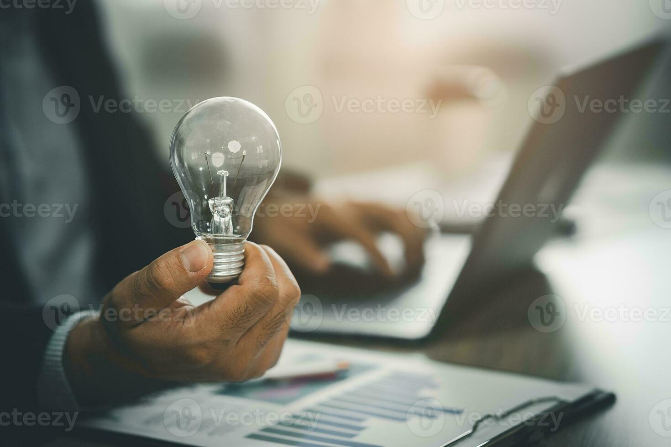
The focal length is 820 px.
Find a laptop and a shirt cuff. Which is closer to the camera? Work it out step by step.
Laptop: at (498, 232), depth ≈ 67.7 cm
Shirt cuff: at (55, 369), depth ≈ 50.9 cm
Compare the depths: 50.9 < 67.7
Answer: shirt cuff
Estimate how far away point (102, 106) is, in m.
0.82
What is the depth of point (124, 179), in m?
0.87
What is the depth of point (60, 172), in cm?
79.8
